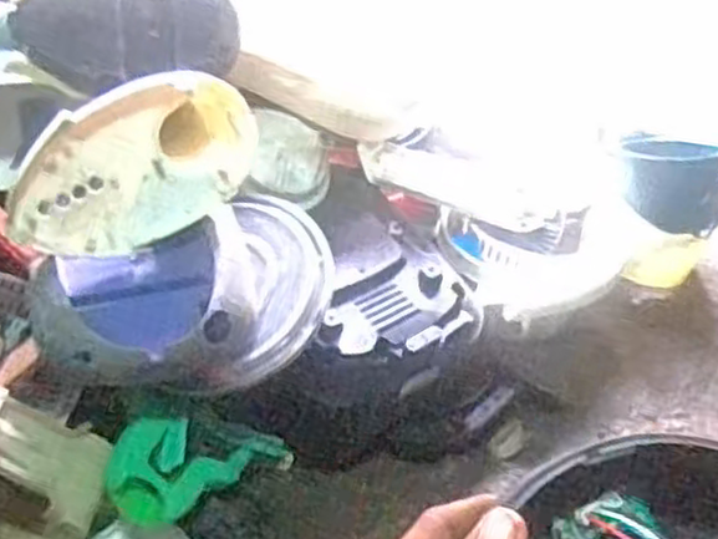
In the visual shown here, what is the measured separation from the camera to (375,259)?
39.84 inches

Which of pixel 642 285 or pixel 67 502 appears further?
pixel 642 285

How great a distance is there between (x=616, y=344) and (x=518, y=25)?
797 mm

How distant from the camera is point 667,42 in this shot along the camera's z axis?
1802 millimetres

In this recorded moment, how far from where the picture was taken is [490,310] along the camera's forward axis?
1151 mm

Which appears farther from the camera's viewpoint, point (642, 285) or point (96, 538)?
point (642, 285)

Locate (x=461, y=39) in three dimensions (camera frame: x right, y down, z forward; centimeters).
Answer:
(19.6, -44.4, 173.9)

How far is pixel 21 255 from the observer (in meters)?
0.82

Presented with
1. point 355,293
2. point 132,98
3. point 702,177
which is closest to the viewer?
point 132,98

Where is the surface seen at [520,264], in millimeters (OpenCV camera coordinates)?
(216, -7, 1216)

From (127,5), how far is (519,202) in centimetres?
55.8

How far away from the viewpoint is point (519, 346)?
1.21m

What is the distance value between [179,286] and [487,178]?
1.587ft

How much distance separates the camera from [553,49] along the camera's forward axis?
1755mm

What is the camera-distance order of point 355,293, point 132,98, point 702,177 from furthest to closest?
point 702,177 > point 355,293 > point 132,98

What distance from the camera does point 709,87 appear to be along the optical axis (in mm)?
1720

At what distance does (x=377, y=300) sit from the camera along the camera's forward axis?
38.69 inches

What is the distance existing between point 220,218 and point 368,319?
19.5 cm

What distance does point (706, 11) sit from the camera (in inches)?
74.78

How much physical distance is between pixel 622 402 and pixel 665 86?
0.77m

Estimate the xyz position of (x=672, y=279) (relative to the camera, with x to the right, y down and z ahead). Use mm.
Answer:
(447, 14, 1305)

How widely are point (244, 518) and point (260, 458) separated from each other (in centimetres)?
6.5

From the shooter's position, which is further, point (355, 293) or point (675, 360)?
point (675, 360)
